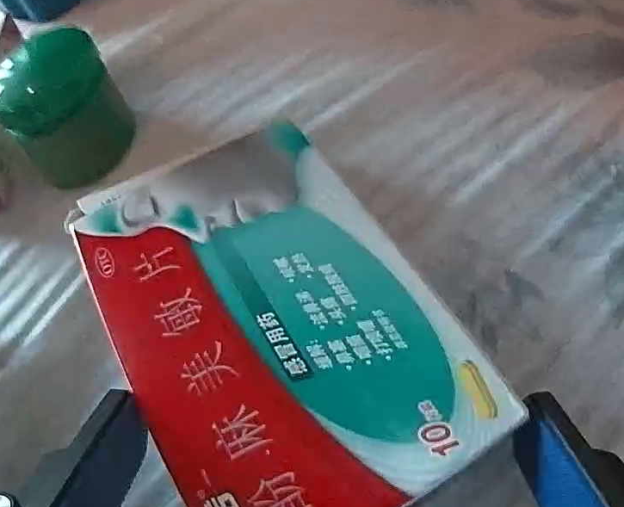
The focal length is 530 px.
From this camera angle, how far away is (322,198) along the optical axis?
4.95 inches

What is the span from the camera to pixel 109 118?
0.513 feet

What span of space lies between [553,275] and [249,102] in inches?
4.36

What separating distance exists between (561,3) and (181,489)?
212 mm

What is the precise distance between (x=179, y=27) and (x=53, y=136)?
8.3cm

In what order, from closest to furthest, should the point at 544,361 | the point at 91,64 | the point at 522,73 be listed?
1. the point at 544,361
2. the point at 91,64
3. the point at 522,73

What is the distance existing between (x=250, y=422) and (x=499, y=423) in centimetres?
4.8

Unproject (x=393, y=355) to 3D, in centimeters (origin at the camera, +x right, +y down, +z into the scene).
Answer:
(1.6, 2.1, 10.4)

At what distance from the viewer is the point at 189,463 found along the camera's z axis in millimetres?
95

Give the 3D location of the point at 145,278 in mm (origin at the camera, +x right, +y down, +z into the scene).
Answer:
(-38, 6, 118)

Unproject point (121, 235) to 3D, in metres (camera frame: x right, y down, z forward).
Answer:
(-0.047, -0.004, 0.124)

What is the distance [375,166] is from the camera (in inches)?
6.04

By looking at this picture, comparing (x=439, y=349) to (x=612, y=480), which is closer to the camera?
(x=612, y=480)

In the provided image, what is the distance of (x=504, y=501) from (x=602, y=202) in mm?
88

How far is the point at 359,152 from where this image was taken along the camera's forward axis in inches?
6.16

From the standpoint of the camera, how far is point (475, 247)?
13.7 cm

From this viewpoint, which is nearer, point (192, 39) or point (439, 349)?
point (439, 349)

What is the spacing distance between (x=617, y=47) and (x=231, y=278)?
165mm

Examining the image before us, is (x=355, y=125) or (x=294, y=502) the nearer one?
(x=294, y=502)

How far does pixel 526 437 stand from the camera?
0.328 ft

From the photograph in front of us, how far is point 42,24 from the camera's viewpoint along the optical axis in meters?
0.218

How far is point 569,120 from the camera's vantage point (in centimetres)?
15.2

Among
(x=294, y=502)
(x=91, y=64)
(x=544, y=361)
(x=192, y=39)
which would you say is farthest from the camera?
(x=192, y=39)
